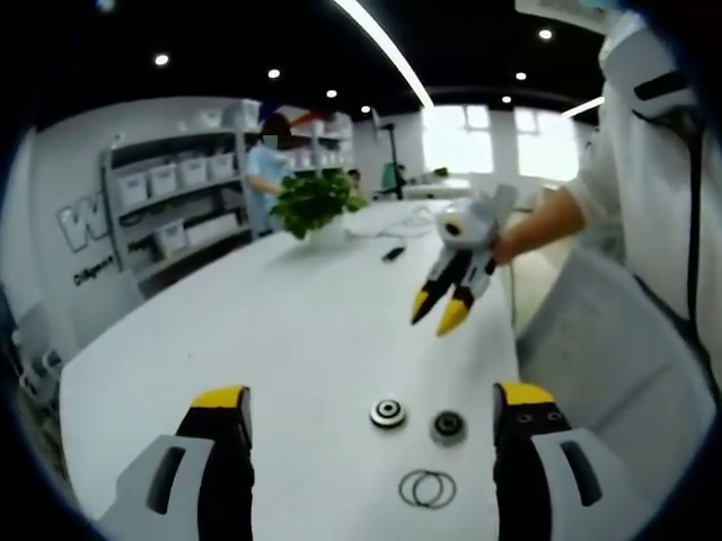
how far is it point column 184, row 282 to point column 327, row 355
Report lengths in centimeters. ~82.5cm
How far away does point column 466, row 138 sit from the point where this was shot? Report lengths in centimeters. ~412.8cm
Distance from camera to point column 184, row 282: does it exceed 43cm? yes
